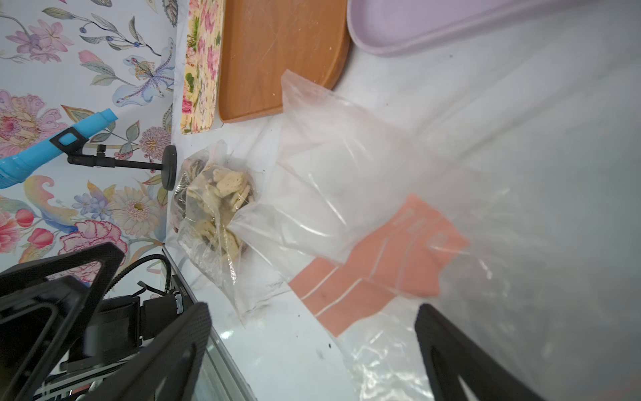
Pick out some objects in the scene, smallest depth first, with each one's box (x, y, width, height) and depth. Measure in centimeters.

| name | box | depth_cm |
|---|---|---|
| purple plastic tray | [347, 0, 246, 55] | 12.5 |
| brown plastic tray | [219, 0, 131, 123] | 23.1 |
| bag of dried food | [178, 141, 78, 165] | 24.3 |
| floral box | [180, 0, 44, 134] | 39.4 |
| black microphone stand | [49, 127, 128, 64] | 56.2 |

